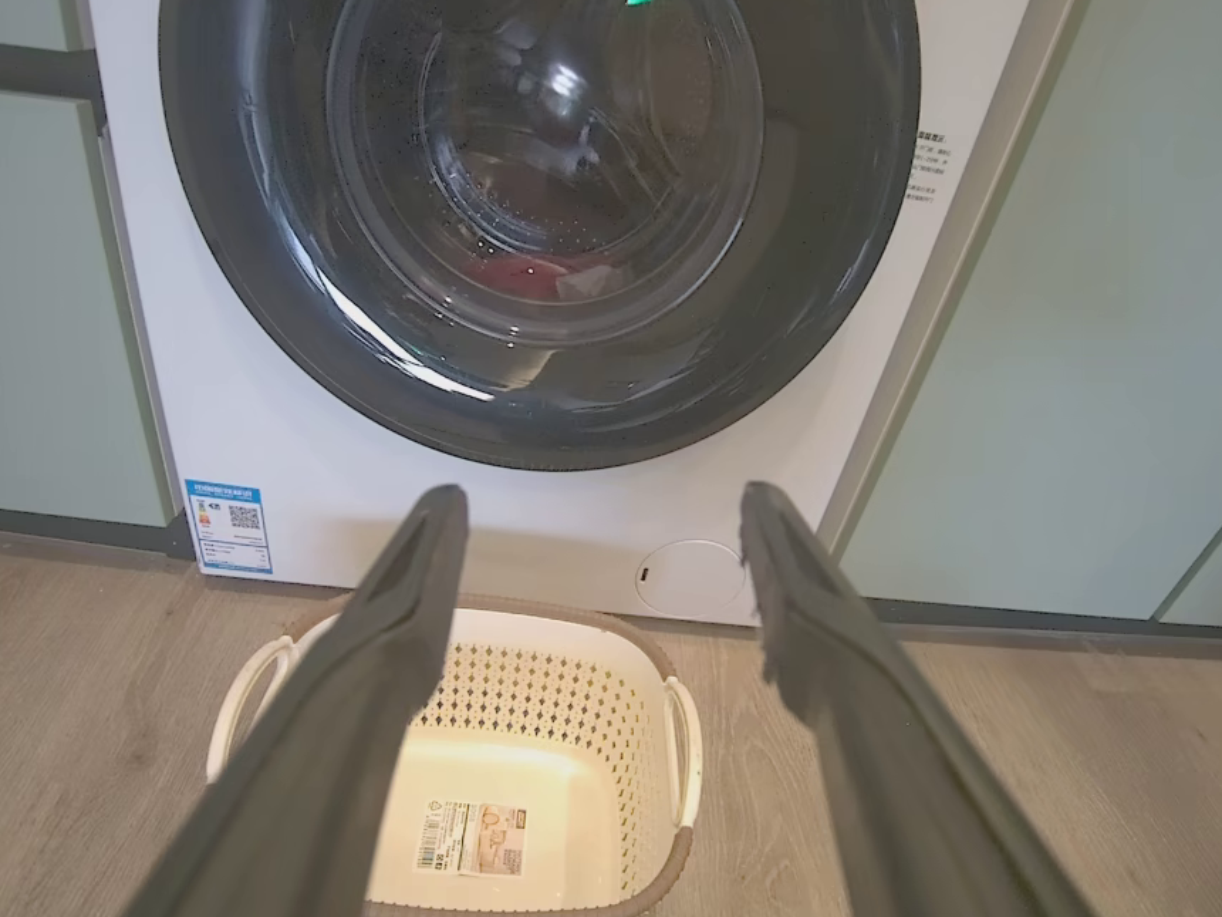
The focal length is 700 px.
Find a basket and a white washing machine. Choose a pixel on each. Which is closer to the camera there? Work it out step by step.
Basket: at (554, 742), depth ≈ 62.7 cm
White washing machine: at (543, 167), depth ≈ 52.6 cm
Depths: 52.6 < 62.7
Closer to the camera: white washing machine
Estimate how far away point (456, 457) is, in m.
0.593
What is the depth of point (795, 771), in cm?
66.1
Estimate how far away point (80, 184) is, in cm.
50.5
